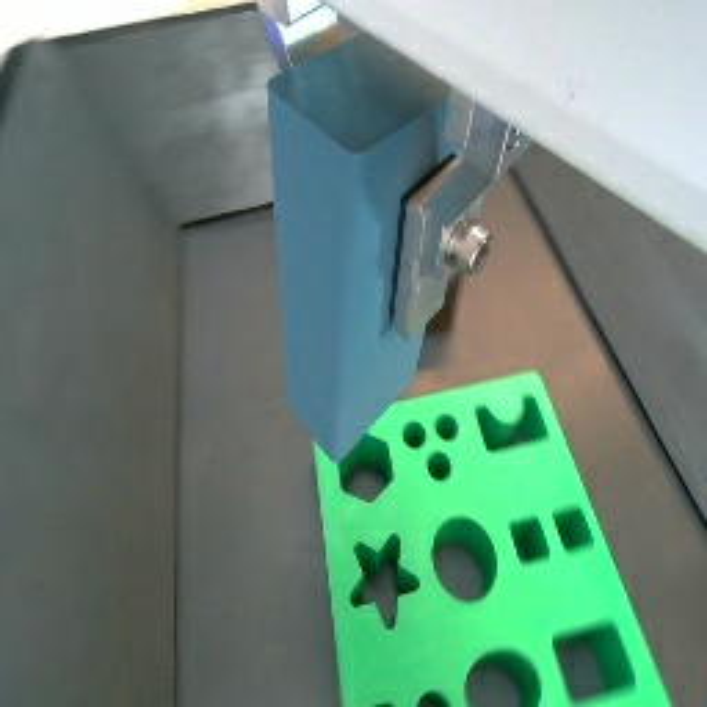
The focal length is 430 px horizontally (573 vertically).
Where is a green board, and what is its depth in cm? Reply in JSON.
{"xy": [470, 562], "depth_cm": 39.5}
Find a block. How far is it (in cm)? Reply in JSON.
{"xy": [354, 125], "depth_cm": 10.5}
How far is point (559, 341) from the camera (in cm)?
50.8
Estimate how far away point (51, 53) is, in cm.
55.2
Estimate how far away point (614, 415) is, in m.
0.461
